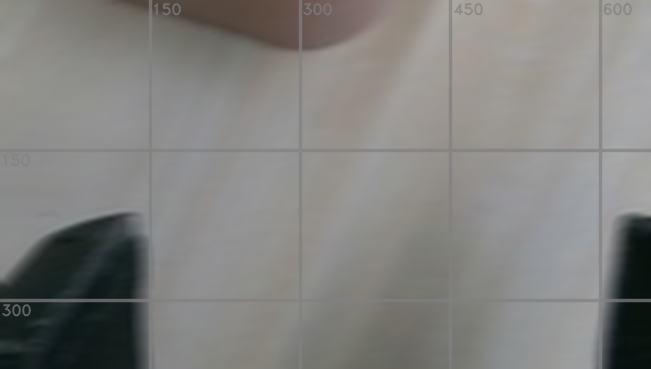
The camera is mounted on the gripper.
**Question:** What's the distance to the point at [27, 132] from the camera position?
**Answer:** 0.159 m

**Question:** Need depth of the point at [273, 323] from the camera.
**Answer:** 0.150 m

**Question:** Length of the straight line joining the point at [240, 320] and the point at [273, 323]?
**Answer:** 0.006 m

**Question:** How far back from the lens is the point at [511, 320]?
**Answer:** 0.150 m

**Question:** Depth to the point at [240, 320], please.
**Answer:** 0.150 m

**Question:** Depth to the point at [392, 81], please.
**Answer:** 0.162 m

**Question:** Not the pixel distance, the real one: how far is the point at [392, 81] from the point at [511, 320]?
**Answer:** 0.053 m

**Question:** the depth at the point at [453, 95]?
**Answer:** 0.162 m

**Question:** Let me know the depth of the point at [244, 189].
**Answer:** 0.156 m

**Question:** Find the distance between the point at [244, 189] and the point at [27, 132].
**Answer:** 0.046 m

